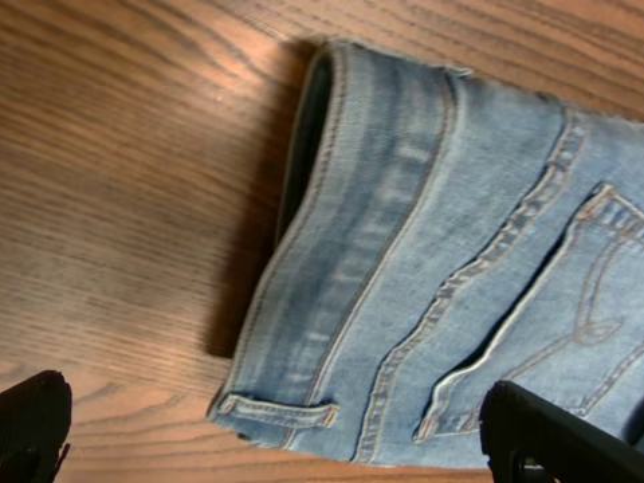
Please estimate how far the jeans at column 487, row 259 lies ahead of the gripper tips along its pointing axis. No need to be exact. Answer in a sentence. Answer: Looking down the gripper's axis, the fingertips are behind the jeans at column 487, row 259 by 7 centimetres.
How far apart sideways are the gripper tips and the jeans at column 487, row 259, and in what direction? No need to be exact. Answer in a sentence. Answer: The side-to-side move that centers the gripper on the jeans at column 487, row 259 is 8 centimetres to the right.
